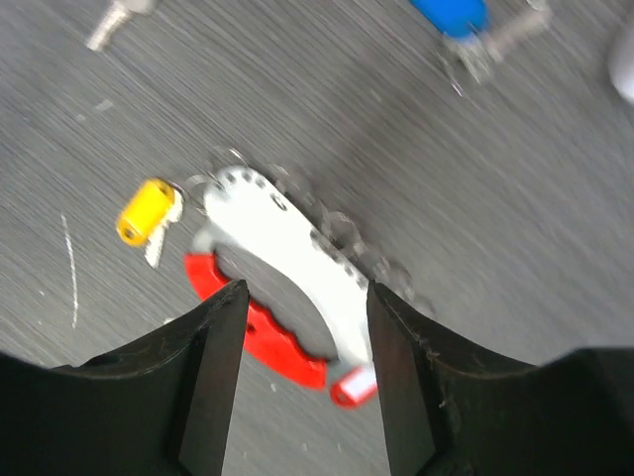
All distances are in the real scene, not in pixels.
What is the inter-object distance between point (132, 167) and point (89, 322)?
113 mm

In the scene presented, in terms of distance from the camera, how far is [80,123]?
22.7 cm

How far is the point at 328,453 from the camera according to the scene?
0.858ft

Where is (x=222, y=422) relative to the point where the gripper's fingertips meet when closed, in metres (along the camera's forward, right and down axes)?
(-0.044, -0.022, 0.031)

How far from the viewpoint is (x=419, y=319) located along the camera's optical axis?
10.2 cm

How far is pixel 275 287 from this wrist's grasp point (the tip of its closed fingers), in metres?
0.09

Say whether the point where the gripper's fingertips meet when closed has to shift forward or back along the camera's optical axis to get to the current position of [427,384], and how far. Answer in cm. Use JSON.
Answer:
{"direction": "back", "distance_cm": 8.0}

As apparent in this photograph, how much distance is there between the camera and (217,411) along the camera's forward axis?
0.328ft

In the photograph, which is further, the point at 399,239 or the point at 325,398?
the point at 325,398

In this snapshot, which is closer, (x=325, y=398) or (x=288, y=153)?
(x=288, y=153)

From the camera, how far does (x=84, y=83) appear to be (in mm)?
221

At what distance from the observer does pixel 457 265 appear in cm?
21.8

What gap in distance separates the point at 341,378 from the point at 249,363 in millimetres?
60

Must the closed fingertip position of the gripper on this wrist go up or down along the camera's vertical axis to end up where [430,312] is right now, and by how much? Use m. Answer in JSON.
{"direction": "down", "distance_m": 0.023}

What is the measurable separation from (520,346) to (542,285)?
0.04m

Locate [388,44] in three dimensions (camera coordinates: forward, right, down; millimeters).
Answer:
(194, 39, -100)

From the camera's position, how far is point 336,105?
0.673 feet

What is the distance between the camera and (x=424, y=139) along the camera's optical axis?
20.3cm

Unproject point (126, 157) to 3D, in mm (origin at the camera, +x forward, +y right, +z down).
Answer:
(228, -109, -50)

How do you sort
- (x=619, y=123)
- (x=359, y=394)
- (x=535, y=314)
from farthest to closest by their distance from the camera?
(x=359, y=394) > (x=535, y=314) > (x=619, y=123)

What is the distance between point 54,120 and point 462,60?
23.0 cm

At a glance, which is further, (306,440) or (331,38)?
(306,440)

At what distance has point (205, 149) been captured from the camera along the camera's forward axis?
0.22 m

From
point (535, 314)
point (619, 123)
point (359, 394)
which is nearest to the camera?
point (619, 123)

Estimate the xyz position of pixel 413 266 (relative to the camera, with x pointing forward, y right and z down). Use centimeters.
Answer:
(22.1, 5.8, 1.3)

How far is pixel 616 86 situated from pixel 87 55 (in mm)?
268

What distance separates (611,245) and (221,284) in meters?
0.22
